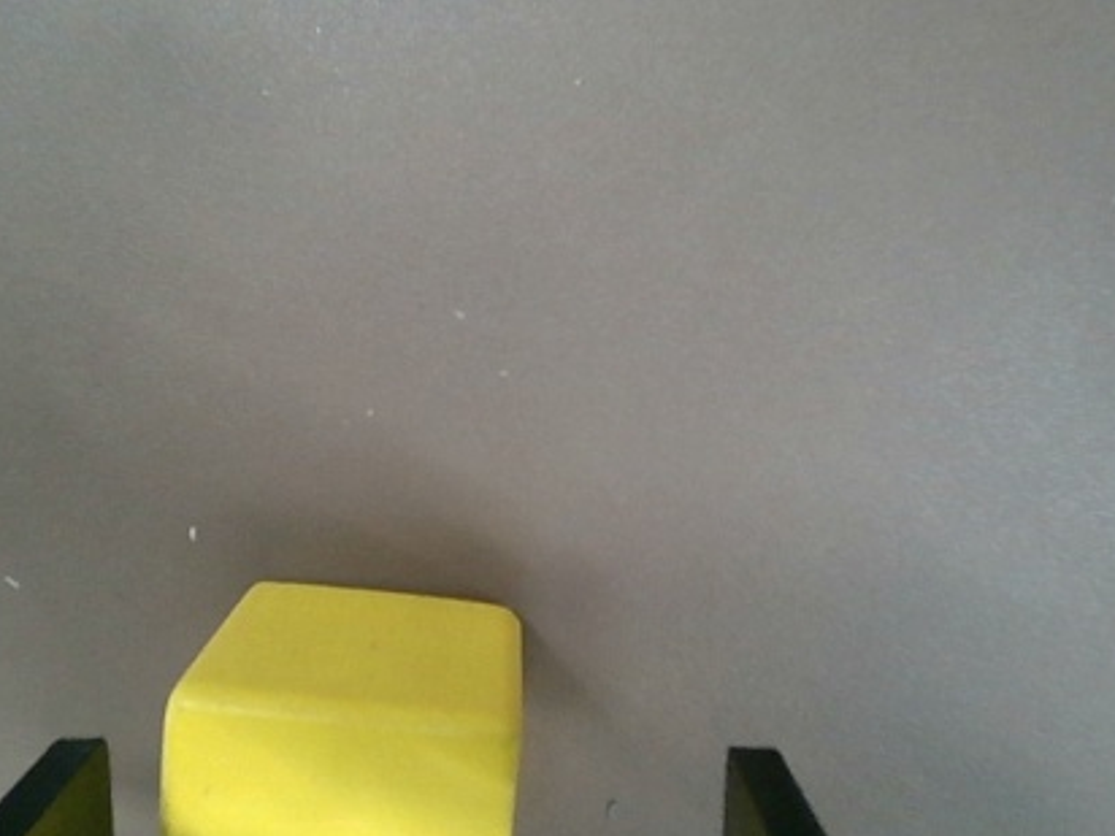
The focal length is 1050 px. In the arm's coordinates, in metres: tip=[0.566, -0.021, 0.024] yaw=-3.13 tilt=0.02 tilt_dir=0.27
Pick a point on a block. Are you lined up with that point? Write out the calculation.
Block: at (339, 807)
Where the gripper would land: (427, 772)
Offset right in the picture ≈ -0.009 m
Offset up in the picture ≈ 0.009 m (measured in the arm's xy plane; from this camera angle, the point appears below the landing spot)
Picture right, in the arm's axes = (cos(yaw), sin(yaw)) = (cos(-3.13), sin(-3.13)) = (-1.000, -0.012)
Picture up, in the arm's axes = (-sin(yaw), cos(yaw)) = (0.012, -1.000)
Move = offset right × picture right + offset up × picture up = -0.009 × (-1.000, -0.012) + 0.009 × (0.012, -1.000) = (0.009, -0.009) m
New position = tip + move = (0.566, -0.021) + (0.009, -0.009) = (0.575, -0.030) m
Distance to move = √(0.009² + (-0.009)²) = 0.013 m
Lined up (within 0.02 m)? 0.013 < 0.02, so yes
